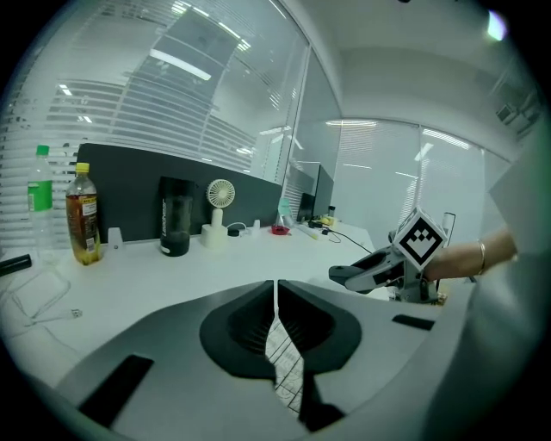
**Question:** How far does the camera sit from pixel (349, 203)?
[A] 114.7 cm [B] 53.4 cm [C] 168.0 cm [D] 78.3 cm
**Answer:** C

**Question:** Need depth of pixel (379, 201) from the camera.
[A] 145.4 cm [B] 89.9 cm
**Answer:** A

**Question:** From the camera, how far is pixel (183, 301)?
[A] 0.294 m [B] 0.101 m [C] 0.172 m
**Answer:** C

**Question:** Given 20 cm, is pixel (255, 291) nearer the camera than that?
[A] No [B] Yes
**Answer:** B

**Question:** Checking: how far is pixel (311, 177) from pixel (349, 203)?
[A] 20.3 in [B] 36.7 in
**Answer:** B

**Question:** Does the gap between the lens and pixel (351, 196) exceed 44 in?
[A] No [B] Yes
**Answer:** B

